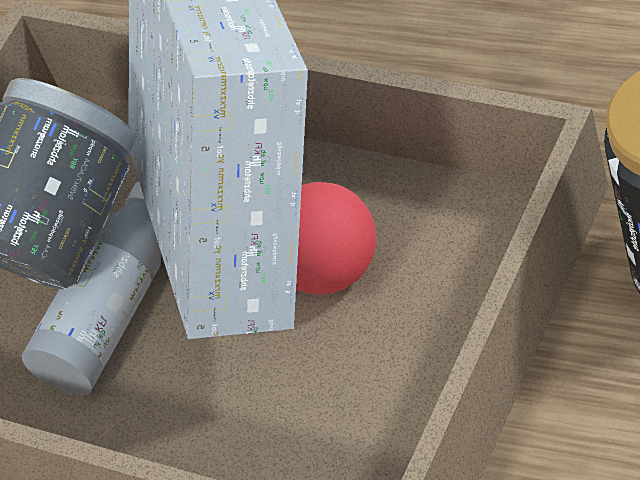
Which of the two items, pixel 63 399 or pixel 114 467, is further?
pixel 63 399

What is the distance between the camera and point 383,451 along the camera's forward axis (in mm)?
1254

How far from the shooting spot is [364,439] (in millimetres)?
1261

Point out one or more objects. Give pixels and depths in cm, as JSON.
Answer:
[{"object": "bottle", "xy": [97, 302], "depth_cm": 131.2}, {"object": "jar", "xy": [56, 180], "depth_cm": 126.6}]

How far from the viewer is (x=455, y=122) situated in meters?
1.323

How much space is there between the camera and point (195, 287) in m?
1.210

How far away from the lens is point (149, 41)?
1272 mm

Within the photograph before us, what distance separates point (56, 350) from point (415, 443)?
8.60 inches

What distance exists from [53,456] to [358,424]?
0.579 feet

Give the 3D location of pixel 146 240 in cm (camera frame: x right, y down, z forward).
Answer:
(-10.5, 0.0, 133.9)

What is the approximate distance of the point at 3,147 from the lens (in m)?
1.271

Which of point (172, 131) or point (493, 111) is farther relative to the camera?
point (493, 111)

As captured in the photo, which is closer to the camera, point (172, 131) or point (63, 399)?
point (172, 131)

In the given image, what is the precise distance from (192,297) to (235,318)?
3.0 centimetres

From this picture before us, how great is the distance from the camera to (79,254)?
4.210 ft

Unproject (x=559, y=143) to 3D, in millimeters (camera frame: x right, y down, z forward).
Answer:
(137, -55, 1264)

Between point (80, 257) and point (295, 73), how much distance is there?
0.209m

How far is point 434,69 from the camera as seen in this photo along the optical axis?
1421 mm
